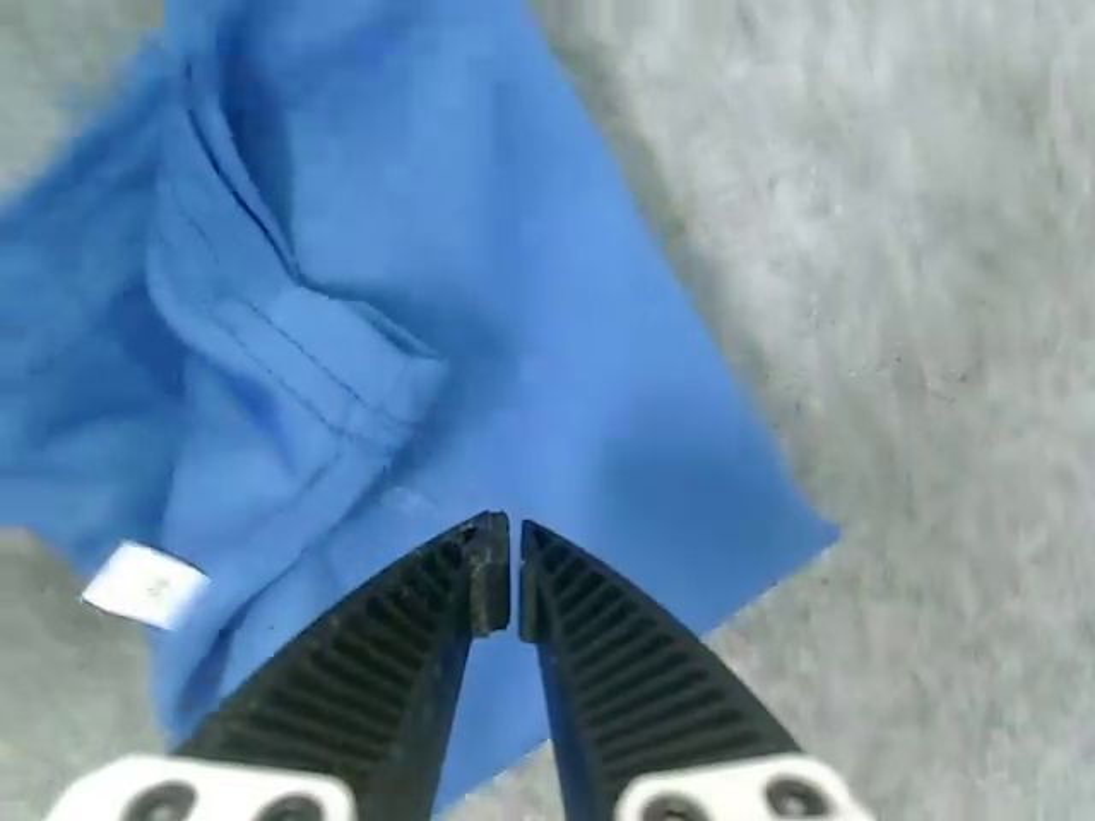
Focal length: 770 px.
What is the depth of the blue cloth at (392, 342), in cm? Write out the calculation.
True size ≈ 15.9 cm
Opposite edges: (52, 544), (631, 202)
Apparent size = √((631 − 52)² + (544 − 202)²) = 672 px
Depth = focal length × true size ÷ apparent size = 770 × 15.9 ÷ 672 = 18.2 cm
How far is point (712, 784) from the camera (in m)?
0.075
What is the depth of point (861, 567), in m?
0.200
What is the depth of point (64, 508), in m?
0.183
